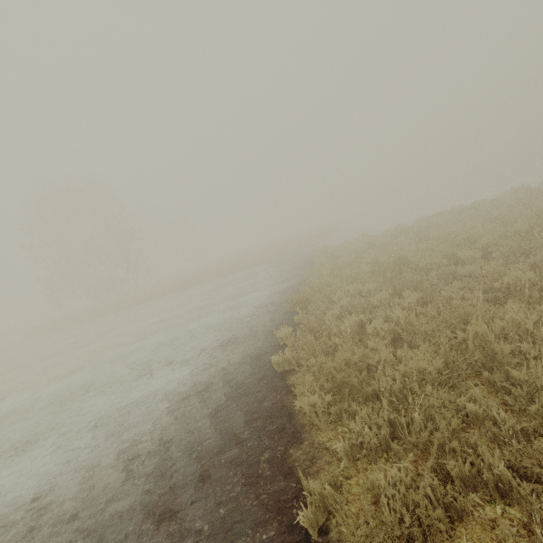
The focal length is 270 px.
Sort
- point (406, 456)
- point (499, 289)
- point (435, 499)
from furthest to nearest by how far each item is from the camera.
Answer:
point (499, 289) > point (406, 456) > point (435, 499)

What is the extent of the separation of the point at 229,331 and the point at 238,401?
14.6 feet

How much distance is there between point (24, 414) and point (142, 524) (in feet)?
26.4

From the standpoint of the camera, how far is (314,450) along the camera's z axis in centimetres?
344

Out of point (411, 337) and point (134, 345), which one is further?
point (134, 345)

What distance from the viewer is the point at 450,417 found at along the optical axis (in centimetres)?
252

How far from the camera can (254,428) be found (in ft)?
13.8

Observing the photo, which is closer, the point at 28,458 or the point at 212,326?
the point at 28,458

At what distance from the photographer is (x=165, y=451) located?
4391mm

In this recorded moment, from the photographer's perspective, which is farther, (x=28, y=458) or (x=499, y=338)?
(x=28, y=458)

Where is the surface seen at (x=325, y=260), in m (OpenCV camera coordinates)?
(2.79, -0.55, 14.06)

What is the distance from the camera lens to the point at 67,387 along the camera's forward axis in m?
9.53

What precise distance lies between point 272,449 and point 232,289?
1419cm

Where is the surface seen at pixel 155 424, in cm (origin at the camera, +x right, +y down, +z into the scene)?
(-225, 297, 527)

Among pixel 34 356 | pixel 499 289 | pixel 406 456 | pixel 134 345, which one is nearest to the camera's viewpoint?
pixel 406 456

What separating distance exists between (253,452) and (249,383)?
1.86 meters

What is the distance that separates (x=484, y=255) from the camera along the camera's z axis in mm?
7910

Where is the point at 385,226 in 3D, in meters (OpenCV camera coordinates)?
(10.03, -3.91, 23.86)

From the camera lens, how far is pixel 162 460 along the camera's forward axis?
4219mm

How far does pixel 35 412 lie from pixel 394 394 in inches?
402

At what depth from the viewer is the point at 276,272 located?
18391mm

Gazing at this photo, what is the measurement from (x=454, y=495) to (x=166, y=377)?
676cm
